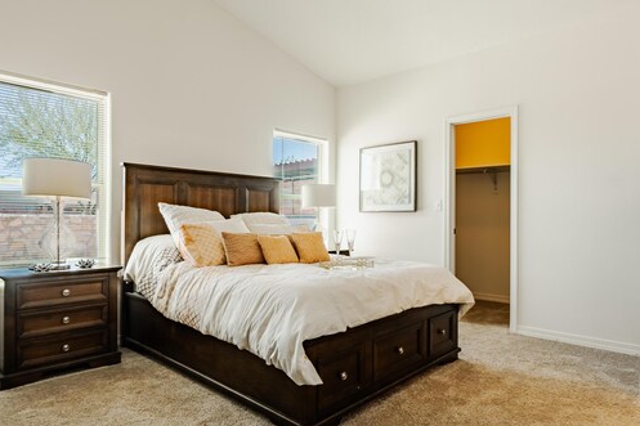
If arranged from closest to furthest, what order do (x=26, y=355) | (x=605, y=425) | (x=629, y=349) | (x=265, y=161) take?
(x=605, y=425), (x=26, y=355), (x=629, y=349), (x=265, y=161)

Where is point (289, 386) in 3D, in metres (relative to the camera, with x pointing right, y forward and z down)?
(-0.15, 2.08, 0.86)

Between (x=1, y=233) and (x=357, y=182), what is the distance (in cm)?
360

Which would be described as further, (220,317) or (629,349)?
(629,349)

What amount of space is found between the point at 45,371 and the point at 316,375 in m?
2.00

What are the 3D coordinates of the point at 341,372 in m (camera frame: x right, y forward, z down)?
(0.12, 2.22, 0.85)

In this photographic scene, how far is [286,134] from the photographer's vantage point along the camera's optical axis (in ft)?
17.0

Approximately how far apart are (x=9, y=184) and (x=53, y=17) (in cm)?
133

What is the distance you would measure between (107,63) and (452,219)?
3.63 metres

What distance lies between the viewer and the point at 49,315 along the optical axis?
9.40ft

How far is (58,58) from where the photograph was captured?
11.1 feet

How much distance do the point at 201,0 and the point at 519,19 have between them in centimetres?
303

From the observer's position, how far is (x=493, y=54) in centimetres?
419

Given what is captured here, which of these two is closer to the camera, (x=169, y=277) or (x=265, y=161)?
(x=169, y=277)

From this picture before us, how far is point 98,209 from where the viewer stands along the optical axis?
366 centimetres

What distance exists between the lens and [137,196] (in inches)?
145

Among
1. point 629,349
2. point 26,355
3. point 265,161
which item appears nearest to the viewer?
point 26,355

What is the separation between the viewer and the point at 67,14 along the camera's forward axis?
344 centimetres

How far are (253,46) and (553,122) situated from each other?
10.5 feet

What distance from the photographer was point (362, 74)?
5.22m

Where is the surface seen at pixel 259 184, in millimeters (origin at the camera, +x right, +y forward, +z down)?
(-655, 4632, -306)

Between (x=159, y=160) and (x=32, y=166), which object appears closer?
(x=32, y=166)

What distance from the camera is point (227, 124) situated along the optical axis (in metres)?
4.49
